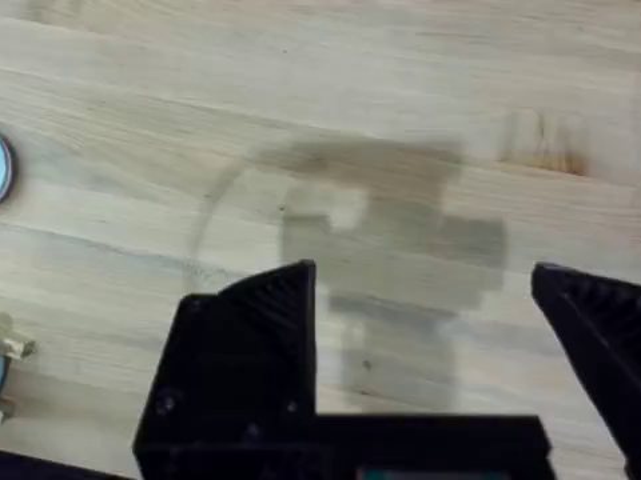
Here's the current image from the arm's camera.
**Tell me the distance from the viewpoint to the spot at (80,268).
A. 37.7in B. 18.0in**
B

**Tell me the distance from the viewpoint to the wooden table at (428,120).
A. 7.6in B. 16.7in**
B

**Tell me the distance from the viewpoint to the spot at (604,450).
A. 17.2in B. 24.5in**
A

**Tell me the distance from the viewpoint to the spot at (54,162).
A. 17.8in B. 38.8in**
A

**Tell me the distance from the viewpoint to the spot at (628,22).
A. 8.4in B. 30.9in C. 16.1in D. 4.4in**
C

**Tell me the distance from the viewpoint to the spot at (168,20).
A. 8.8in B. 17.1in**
B

